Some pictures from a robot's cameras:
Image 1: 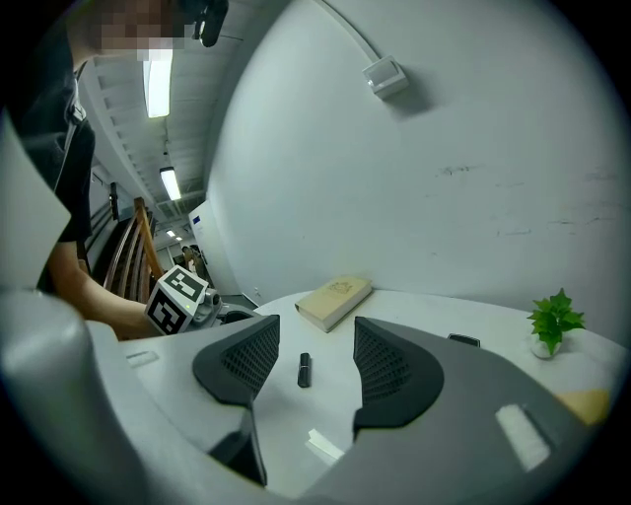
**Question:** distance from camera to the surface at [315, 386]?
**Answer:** 22.7 cm.

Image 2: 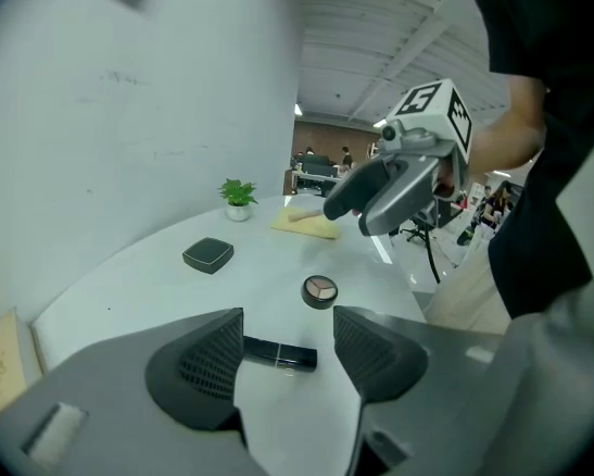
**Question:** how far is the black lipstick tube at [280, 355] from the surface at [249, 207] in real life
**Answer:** 34.0 cm.

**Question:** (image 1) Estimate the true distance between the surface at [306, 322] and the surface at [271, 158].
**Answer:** 74.3 cm.

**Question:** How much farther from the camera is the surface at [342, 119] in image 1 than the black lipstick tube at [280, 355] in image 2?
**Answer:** 22.7 cm.

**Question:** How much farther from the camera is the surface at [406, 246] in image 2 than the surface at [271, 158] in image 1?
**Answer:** 199.7 cm.

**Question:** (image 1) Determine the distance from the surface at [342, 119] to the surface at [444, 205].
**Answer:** 37.0 cm.

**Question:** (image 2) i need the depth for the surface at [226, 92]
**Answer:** 42.1 cm.

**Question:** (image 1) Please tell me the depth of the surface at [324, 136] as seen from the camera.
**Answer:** 42.6 cm.

